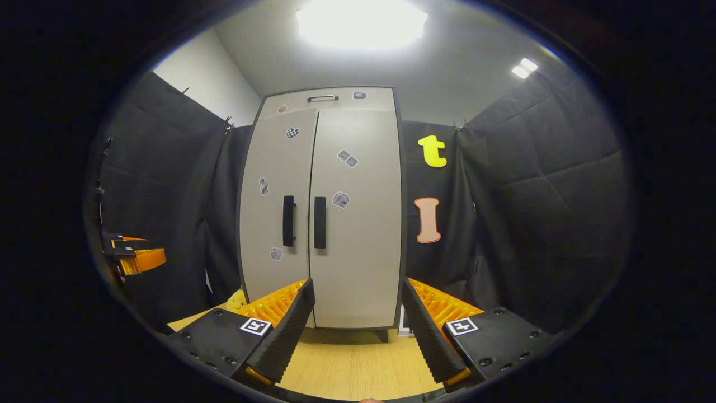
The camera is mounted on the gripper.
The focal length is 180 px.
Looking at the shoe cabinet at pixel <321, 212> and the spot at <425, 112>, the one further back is the spot at <425, 112>.
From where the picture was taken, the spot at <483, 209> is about 91.7 centimetres away.
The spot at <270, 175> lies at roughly 49.7 centimetres from the camera.
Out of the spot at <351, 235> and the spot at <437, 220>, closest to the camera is the spot at <351, 235>.
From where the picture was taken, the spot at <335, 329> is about 45.7 centimetres away.
